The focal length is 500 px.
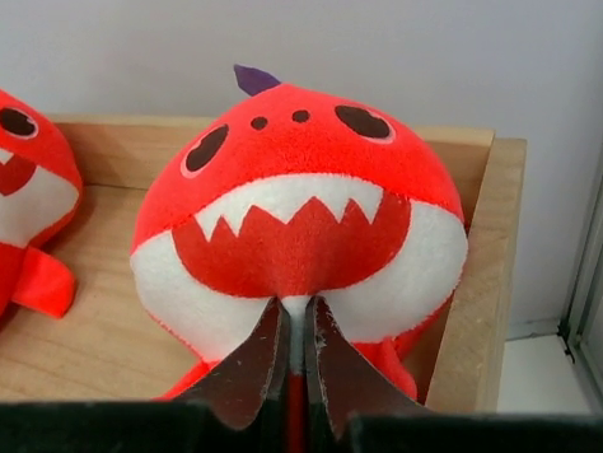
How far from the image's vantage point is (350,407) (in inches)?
2.80

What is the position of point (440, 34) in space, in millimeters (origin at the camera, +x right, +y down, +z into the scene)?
(117, -160, 416)

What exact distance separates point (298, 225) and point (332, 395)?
0.220 ft

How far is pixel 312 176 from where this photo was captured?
143 millimetres

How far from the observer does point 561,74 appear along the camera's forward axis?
443 mm

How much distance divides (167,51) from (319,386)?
1.316 feet

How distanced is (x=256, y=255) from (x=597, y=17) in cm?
41.0

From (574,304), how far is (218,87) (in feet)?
1.707

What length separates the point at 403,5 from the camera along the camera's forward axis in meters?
0.400

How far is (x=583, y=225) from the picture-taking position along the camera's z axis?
56.8 cm

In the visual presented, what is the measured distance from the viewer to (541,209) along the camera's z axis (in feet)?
1.797

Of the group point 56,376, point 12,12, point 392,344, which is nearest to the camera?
point 392,344

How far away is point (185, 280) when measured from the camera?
155 millimetres

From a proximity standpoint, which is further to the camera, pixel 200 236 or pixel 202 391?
pixel 200 236

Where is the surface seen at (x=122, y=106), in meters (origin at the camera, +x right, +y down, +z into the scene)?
(-0.163, -0.109, 0.459)

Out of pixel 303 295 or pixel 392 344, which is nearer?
pixel 303 295

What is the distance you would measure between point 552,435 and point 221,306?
0.125 metres

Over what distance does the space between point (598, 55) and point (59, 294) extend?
46.5 centimetres

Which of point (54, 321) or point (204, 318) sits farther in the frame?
point (54, 321)

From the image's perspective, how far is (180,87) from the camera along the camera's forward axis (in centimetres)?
44.6

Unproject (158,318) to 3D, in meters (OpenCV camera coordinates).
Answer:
(-0.047, 0.031, 0.166)

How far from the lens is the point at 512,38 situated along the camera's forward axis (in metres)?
0.420

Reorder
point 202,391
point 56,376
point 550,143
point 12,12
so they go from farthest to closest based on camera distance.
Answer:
point 550,143
point 12,12
point 56,376
point 202,391
